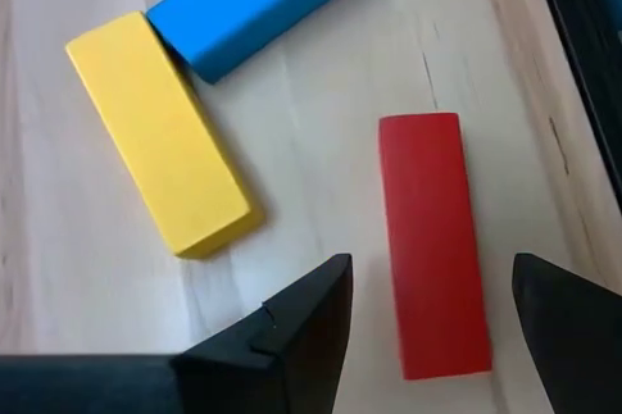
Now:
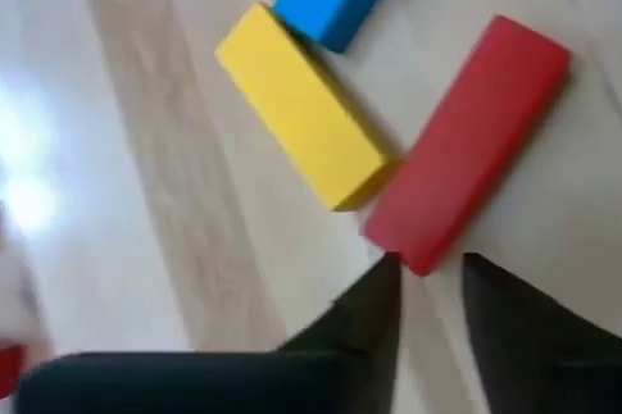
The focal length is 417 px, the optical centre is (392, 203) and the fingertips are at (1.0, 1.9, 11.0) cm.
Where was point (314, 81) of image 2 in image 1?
[185, 103]
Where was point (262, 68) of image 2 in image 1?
[120, 72]
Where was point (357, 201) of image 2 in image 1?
[204, 249]
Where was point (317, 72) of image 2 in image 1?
[188, 95]
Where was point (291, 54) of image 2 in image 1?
[164, 67]
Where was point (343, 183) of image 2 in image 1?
[195, 225]
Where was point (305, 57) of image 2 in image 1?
[178, 75]
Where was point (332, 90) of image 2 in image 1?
[202, 118]
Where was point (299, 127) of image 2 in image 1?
[150, 146]
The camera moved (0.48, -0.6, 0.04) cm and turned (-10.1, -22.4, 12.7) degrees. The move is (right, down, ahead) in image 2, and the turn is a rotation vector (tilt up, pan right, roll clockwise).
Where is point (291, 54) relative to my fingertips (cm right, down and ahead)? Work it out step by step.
Match in image 1: (164, 67)
Lens distortion: small, but there's too little parallax to triangulate reliably
Depth by eye ≈ 13.6 cm
Right of the camera = (x − centre x) × depth / focal length = (291 − 392) × 13.6 / 417 = -3.3 cm
Down from the camera = (y − centre y) × depth / focal length = (54 − 203) × 13.6 / 417 = -4.9 cm
Offset = (right, down, depth) − fingertips = (-3.3, -4.9, 13.6) − (1.0, 1.9, 11.0) = (-4.3, -6.8, 2.6) cm
Between the fingers? no
